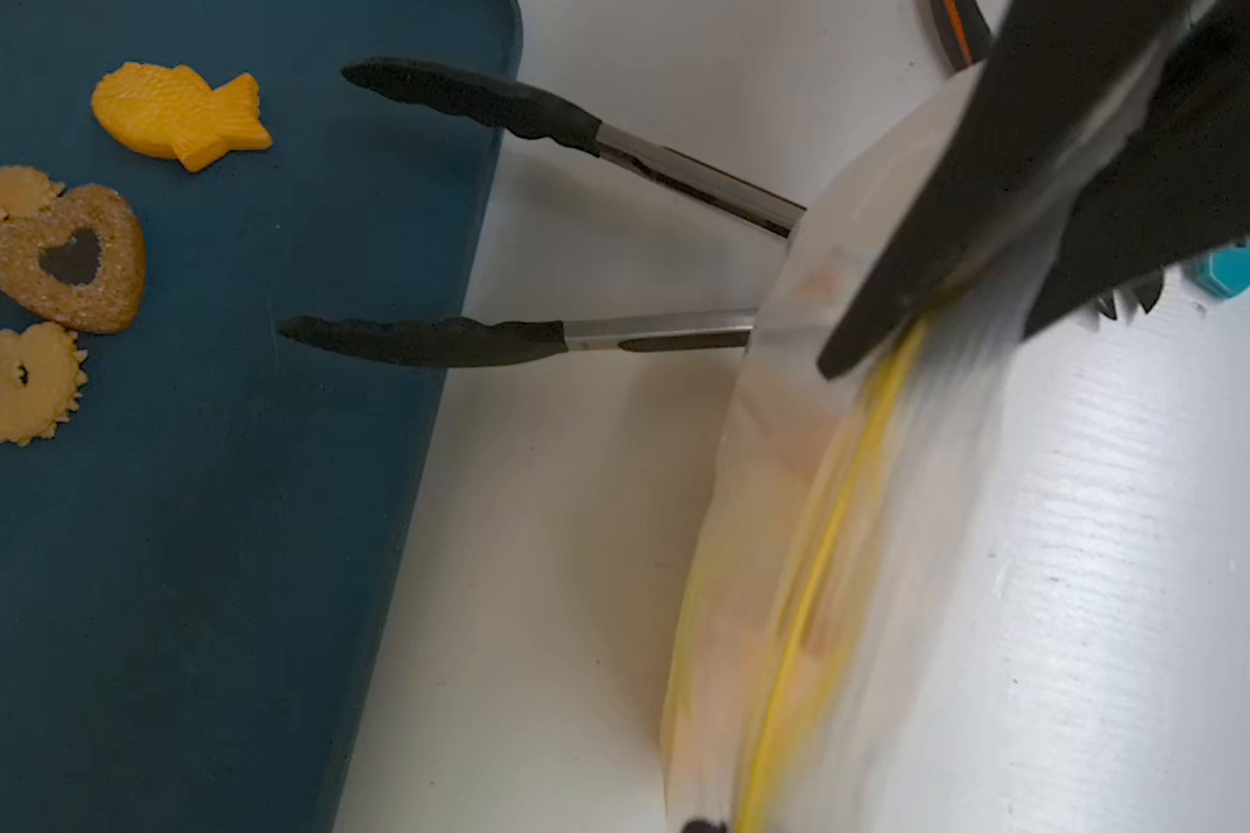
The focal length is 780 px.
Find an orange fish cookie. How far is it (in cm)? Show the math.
Position in the image: (161, 107)
Edges: (176, 159), (188, 68)
Apparent size = sqrt((188 - 176)^2 + (159 - 68)^2) = 92 px
Actual size ≈ 3.5 cm
Depth = focal length * actual size / apparent size = 780 * 3.5 / 92 = 29.7 cm
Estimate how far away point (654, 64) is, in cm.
31.3
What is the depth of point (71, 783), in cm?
25.4
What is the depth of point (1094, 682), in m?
0.264
